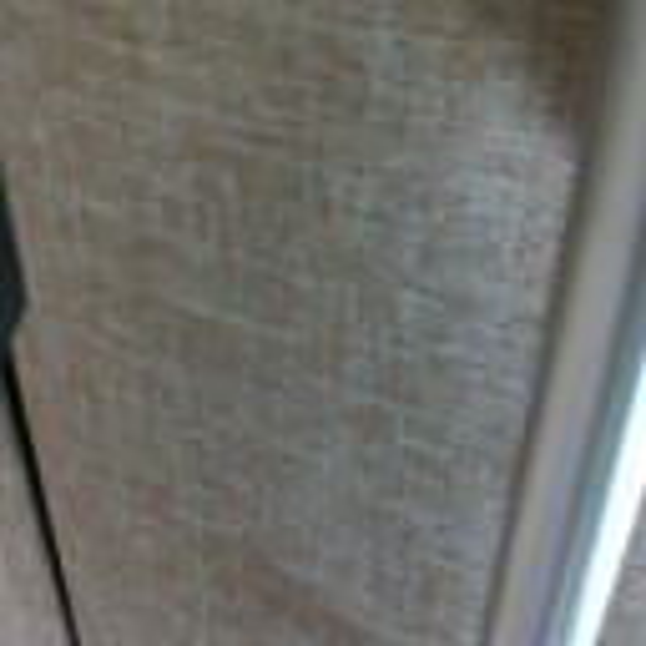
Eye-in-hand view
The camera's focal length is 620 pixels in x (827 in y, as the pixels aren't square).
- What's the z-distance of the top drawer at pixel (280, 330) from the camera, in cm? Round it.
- Approx. 10 centimeters
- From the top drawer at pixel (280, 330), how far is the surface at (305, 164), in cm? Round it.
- Approx. 2 centimeters
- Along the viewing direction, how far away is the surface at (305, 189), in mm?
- Approx. 87 millimeters
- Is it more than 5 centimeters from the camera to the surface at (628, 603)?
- Yes
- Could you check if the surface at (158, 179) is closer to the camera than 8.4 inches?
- Yes
